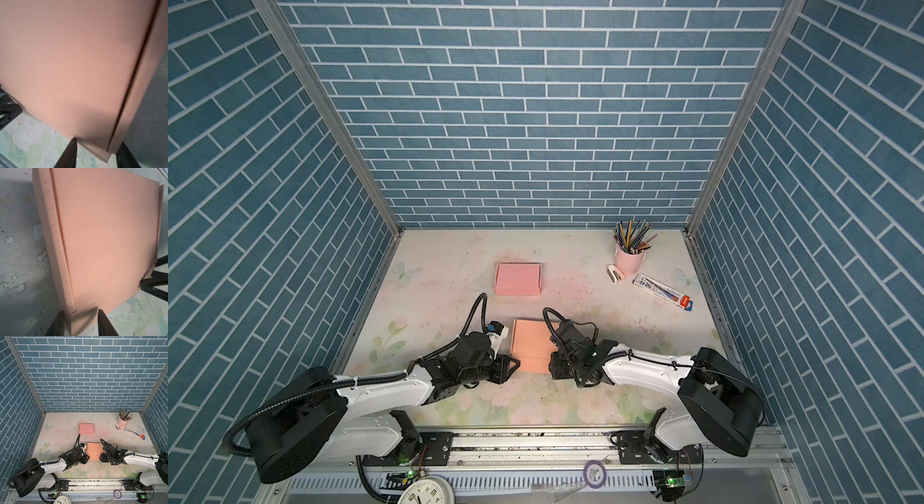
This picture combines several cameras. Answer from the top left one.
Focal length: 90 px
required lateral move for the box at pixel (67,58): Left
TCP vertical move in camera frame for the box at pixel (67,58): Up
the box at pixel (67,58) distance from lens: 0.05 m
